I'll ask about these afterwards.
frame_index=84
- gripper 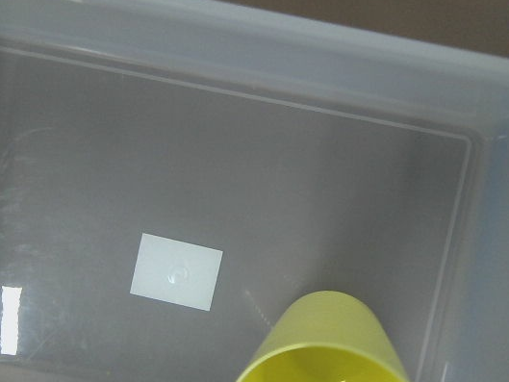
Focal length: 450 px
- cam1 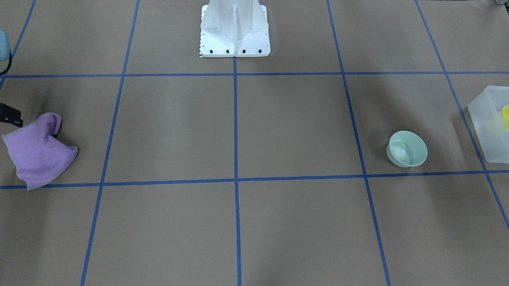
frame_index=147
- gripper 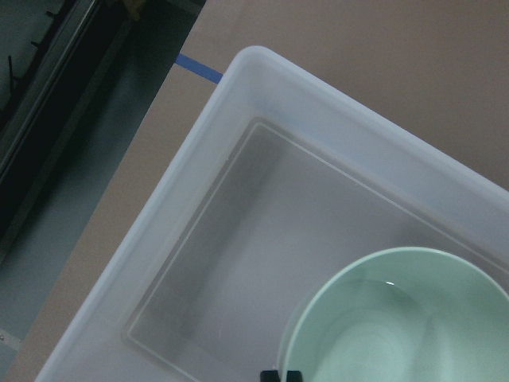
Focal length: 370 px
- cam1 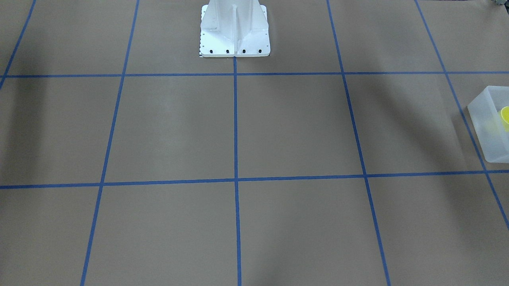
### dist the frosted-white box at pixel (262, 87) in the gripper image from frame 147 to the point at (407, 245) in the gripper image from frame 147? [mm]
178 millimetres

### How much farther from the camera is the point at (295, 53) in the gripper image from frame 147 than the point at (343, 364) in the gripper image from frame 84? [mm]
89 millimetres

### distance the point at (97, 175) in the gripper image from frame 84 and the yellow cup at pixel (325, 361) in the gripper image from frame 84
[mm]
158 millimetres

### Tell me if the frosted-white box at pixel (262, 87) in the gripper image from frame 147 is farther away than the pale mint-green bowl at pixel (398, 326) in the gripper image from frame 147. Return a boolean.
True

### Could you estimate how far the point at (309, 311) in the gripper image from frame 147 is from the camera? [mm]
180 millimetres

